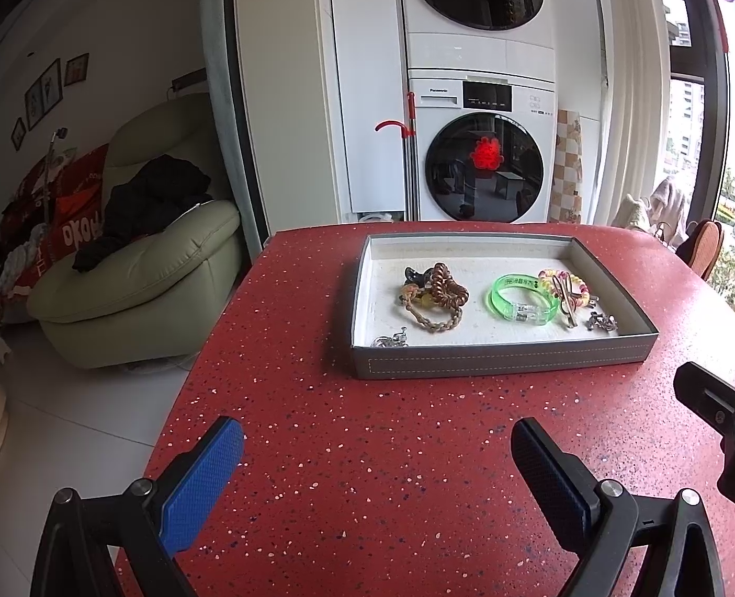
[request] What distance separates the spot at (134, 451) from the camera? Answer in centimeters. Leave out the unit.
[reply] 76.7
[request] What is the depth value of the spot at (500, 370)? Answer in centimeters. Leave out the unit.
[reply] 24.3
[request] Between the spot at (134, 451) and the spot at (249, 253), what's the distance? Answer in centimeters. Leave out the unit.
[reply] 83.9
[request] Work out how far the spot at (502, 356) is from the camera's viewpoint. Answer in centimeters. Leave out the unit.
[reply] 23.3
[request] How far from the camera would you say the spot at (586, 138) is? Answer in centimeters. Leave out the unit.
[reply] 113.9
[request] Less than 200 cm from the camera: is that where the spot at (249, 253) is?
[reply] Yes
